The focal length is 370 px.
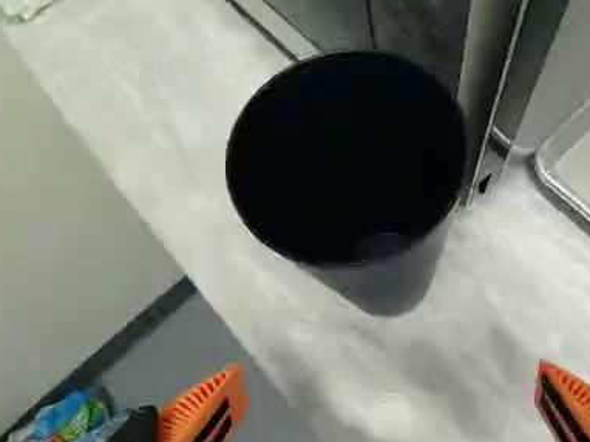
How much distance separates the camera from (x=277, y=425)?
3.413 ft

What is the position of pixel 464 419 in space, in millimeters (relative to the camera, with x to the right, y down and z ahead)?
(117, 141, 225)

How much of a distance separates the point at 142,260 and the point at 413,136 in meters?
1.08

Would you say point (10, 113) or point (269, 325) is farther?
point (10, 113)

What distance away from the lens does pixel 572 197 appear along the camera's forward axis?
0.780ft

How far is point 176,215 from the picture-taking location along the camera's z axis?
358mm

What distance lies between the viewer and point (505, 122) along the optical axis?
0.628ft

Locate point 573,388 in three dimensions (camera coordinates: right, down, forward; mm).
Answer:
(109, 65, 117)

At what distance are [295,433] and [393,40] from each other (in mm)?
1078

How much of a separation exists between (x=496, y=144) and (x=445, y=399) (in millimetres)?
178

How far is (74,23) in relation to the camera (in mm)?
502

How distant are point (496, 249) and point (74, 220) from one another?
90.8cm

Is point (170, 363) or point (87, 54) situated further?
point (170, 363)

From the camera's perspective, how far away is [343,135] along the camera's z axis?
18.8cm

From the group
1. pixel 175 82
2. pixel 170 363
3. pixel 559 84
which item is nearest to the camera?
pixel 559 84

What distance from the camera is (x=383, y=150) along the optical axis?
0.646ft

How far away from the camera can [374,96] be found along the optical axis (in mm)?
166
